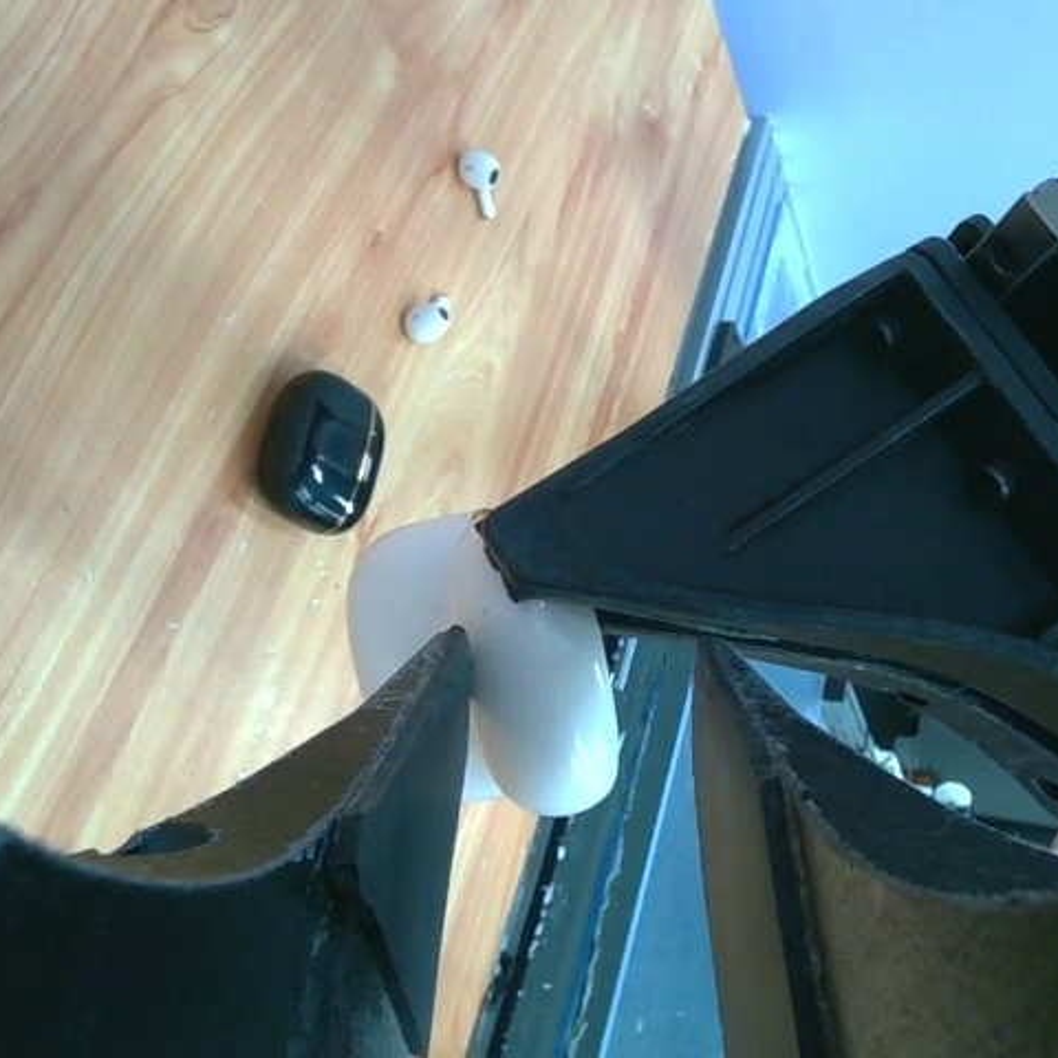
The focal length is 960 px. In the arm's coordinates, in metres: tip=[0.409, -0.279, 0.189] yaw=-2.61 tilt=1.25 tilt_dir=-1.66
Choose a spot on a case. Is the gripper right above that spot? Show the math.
Case: pixel (516, 717)
Going straight down, the gripper lands at: (367, 632)
Offset right in the image ≈ -0.003 m
Offset up in the image ≈ -0.012 m
Image right, in the arm's axes = (cos(yaw), sin(yaw)) = (cos(-2.61), sin(-2.61)) = (-0.862, -0.507)
Image up, in the arm's axes = (-sin(yaw), cos(yaw)) = (0.507, -0.862)
Move = offset right · image right + offset up · image up = -0.003 · (-0.862, -0.507) + (-0.012) · (0.507, -0.862) = (-0.003, 0.012) m
New position = tip + move = (0.409, -0.279) + (-0.003, 0.012) = (0.406, -0.267) m
Distance to move = √((-0.003)² + 0.012²) = 0.012 m
Lined up (within 0.02 m)? 0.012 < 0.02, so yes
